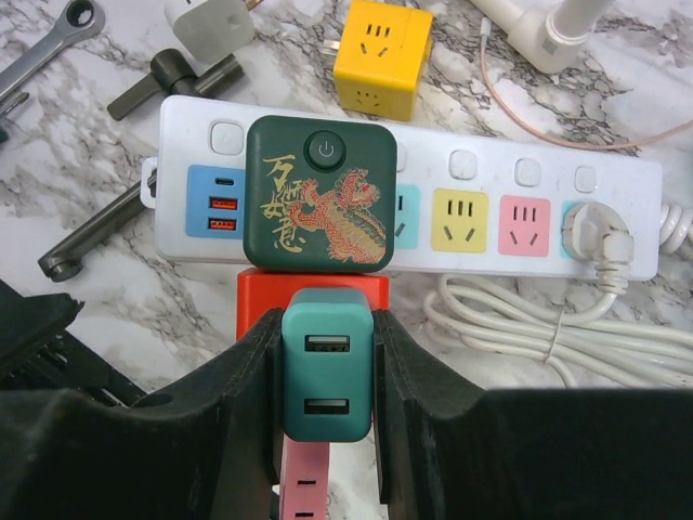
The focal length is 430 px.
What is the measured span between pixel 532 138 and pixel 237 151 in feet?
0.800

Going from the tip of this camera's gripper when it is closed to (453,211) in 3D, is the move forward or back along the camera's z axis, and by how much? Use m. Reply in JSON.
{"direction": "forward", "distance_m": 0.066}

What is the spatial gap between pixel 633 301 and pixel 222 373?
0.336 m

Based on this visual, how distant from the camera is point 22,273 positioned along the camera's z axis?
0.370 meters

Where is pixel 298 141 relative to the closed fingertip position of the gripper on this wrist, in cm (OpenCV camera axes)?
(-1.2, -6.3, 0.4)

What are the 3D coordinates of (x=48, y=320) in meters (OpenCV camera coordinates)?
(-0.132, 0.025, 0.184)

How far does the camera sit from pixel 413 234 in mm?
214

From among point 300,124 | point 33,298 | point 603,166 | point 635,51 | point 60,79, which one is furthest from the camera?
point 60,79

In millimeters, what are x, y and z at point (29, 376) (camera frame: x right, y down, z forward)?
(-274, 98, 360)

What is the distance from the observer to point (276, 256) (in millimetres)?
152

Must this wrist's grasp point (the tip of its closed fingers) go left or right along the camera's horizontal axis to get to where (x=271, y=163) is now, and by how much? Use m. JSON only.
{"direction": "left", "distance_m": 0.022}

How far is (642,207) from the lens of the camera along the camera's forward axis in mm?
220

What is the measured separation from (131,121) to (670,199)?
44.7cm

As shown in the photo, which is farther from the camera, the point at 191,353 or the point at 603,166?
the point at 191,353

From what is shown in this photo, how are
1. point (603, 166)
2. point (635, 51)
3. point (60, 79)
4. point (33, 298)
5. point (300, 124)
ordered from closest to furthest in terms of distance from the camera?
point (300, 124)
point (33, 298)
point (603, 166)
point (635, 51)
point (60, 79)

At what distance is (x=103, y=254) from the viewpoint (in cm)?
36.4

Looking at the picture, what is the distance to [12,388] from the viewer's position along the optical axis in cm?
34.6

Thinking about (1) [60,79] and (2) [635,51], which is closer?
(2) [635,51]

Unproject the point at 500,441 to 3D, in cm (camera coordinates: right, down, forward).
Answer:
(1.3, 1.6, 3.7)

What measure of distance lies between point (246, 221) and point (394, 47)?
0.204 metres

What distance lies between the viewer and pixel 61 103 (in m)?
0.377

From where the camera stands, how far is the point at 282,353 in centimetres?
12.2

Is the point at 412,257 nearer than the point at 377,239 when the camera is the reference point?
No

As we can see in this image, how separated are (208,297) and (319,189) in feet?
0.761

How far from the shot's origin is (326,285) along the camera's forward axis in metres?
0.161

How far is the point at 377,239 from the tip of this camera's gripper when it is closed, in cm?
3.3

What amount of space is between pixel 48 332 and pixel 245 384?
147mm
